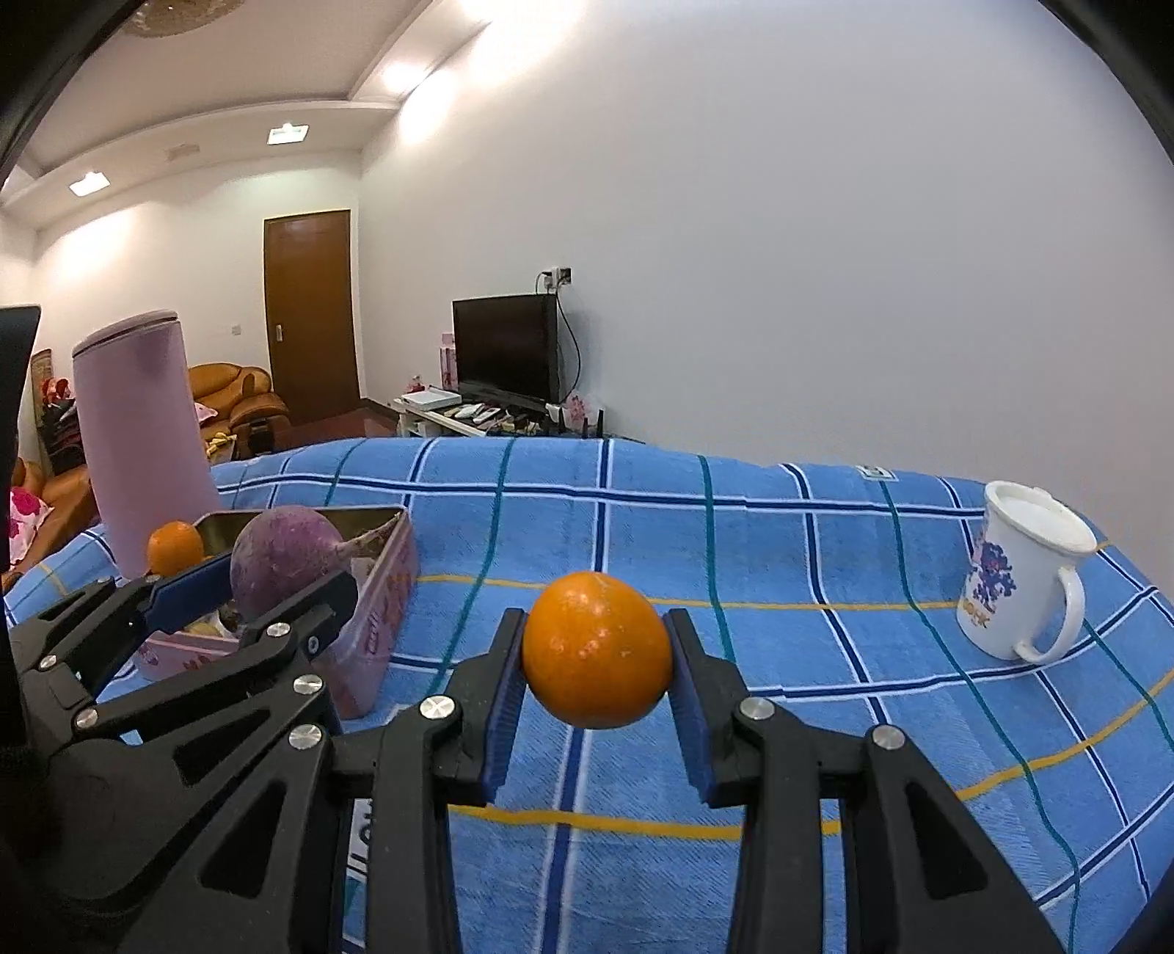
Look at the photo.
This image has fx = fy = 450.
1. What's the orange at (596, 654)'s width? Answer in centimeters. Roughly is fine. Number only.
3
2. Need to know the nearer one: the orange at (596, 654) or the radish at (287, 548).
orange
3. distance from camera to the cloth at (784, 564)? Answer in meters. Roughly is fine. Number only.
0.30
